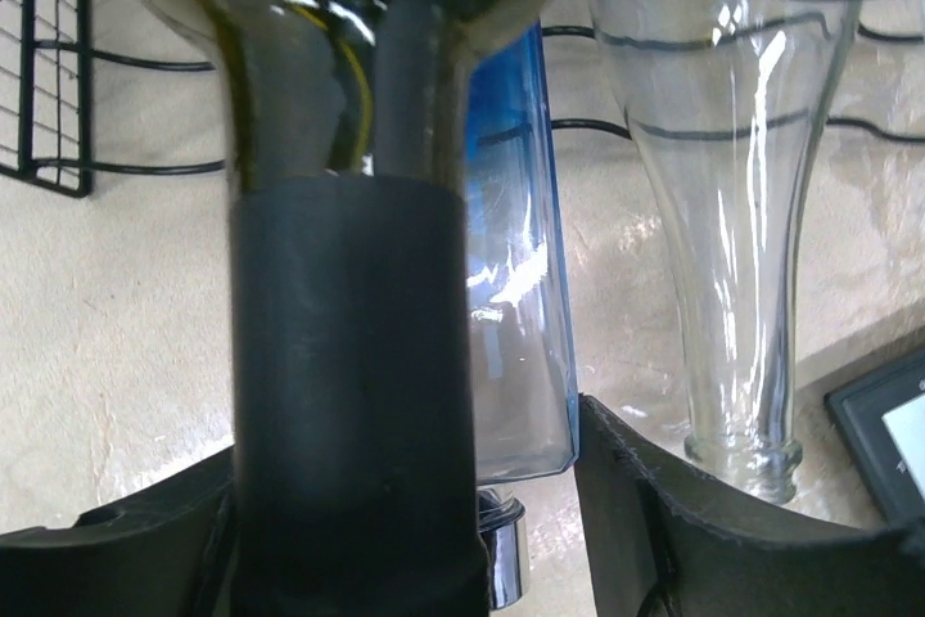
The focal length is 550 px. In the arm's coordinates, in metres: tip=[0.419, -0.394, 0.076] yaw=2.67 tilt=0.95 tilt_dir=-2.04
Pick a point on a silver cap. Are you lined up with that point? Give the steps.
Silver cap: at (505, 530)
Spot straight below the gripper: (455, 404)
Gap right in the image ≈ 0.013 m
Gap up in the image ≈ -0.027 m
Image right, in the arm's axes = (cos(yaw), sin(yaw)) = (cos(2.67), sin(2.67)) = (-0.891, 0.454)
Image up, in the arm's axes = (-sin(yaw), cos(yaw)) = (-0.454, -0.891)
Move = gap right × image right + gap up × image up = 0.013 × (-0.891, 0.454) + (-0.027) × (-0.454, -0.891) = (0.001, 0.030) m
Target = tip + move = (0.419, -0.394) + (0.001, 0.030) = (0.420, -0.364) m
Length of the move = √(0.001² + 0.030²) = 0.030 m
Lined up (within 0.02 m)? 0.030 ≥ 0.02, so no
